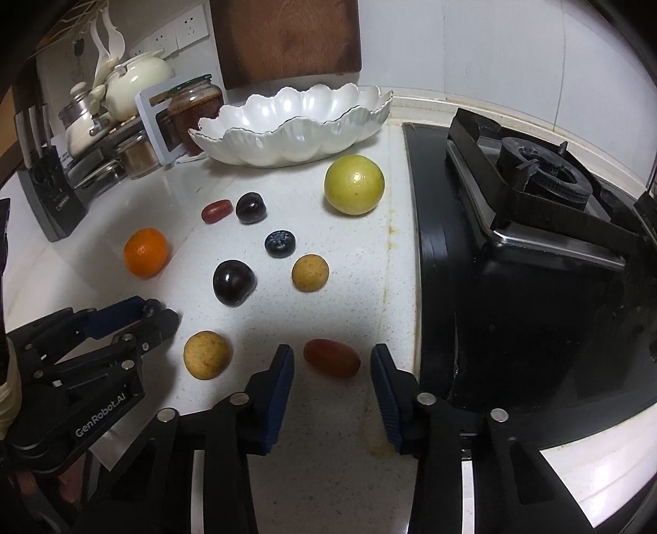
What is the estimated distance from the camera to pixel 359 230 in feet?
0.635

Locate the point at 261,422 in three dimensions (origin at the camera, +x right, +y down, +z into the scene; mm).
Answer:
(-22, 44, 69)

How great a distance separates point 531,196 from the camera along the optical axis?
129 millimetres

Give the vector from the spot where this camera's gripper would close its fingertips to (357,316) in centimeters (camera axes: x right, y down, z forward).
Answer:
(1.4, -1.7, 1.7)

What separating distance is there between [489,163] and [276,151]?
7.86 inches

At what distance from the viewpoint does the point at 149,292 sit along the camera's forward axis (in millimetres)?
177

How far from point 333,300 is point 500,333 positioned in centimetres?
10.4

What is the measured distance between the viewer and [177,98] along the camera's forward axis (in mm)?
276

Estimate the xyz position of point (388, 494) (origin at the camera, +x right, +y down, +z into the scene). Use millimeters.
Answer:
(26, 97, 83)

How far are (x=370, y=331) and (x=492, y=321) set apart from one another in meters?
0.074

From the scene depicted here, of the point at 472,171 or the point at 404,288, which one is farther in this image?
the point at 472,171

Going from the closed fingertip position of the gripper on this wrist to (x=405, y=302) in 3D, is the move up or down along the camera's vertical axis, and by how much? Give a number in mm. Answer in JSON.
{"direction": "up", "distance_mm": 24}

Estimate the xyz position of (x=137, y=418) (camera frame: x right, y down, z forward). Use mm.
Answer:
(-125, 88, 109)

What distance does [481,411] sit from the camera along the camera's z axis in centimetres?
9.6

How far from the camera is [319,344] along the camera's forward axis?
0.123 m

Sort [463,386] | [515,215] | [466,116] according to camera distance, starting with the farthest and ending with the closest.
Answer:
[466,116] → [515,215] → [463,386]

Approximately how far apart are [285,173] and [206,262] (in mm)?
143

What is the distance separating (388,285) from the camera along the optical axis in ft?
0.518

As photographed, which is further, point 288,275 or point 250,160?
point 250,160

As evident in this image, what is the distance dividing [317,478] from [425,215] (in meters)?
0.195

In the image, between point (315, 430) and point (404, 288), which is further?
point (404, 288)

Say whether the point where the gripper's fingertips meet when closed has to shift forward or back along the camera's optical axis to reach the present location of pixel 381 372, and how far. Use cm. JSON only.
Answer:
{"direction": "back", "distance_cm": 3.6}

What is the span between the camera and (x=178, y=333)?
5.87 inches

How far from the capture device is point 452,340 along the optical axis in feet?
0.403

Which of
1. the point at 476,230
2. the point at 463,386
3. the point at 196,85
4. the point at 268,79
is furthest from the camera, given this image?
the point at 268,79

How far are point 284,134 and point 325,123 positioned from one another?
1.59 inches

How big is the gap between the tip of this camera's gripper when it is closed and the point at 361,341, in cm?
1.7
